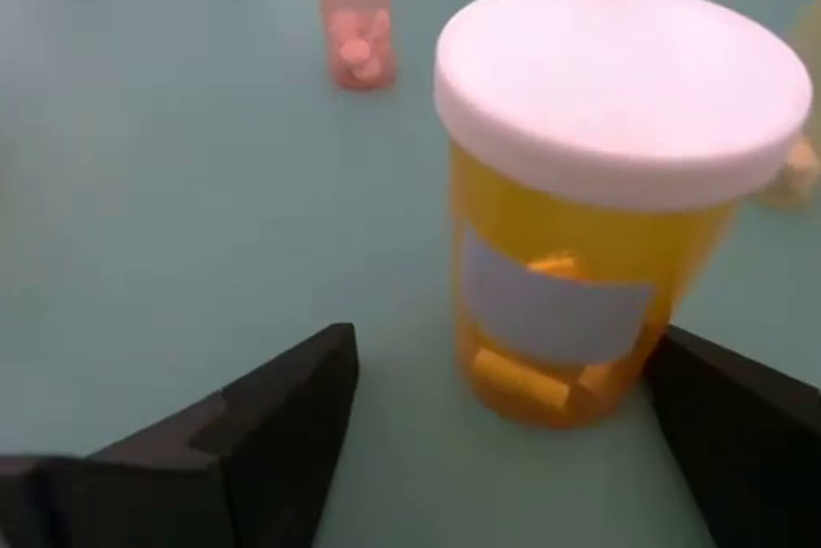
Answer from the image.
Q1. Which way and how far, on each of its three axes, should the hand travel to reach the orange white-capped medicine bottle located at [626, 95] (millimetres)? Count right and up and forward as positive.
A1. [11, 51, -31]

